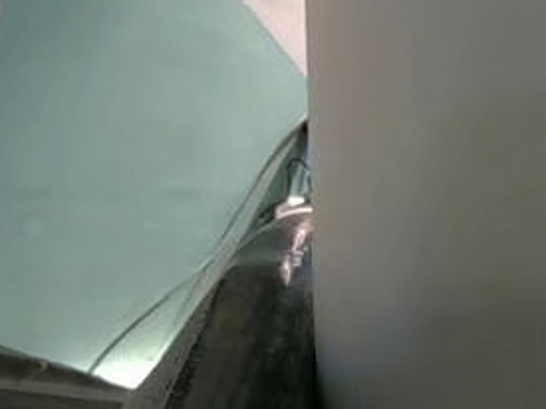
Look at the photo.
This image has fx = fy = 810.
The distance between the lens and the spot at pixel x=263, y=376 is 6 cm.
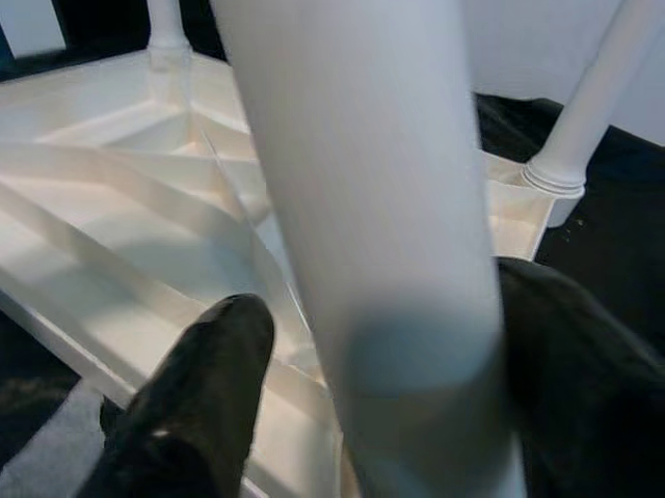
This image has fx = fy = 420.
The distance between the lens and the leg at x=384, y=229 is 6 cm.
